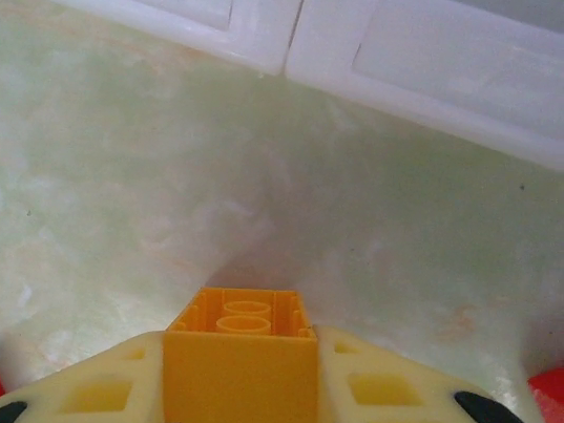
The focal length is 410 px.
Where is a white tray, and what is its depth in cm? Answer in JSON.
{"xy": [438, 55], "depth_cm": 9.0}
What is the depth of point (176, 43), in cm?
13.8
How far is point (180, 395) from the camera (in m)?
0.071
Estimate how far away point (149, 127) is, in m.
0.138
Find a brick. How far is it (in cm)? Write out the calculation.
Location: (241, 364)
Endpoints: (163, 363), (318, 363)
Apparent span = 318 - 163 = 155 px
True span ≈ 2.9 cm
Distance from the camera = focal length * true span / apparent span = 410 * 2.9 / 155 = 7.7 cm
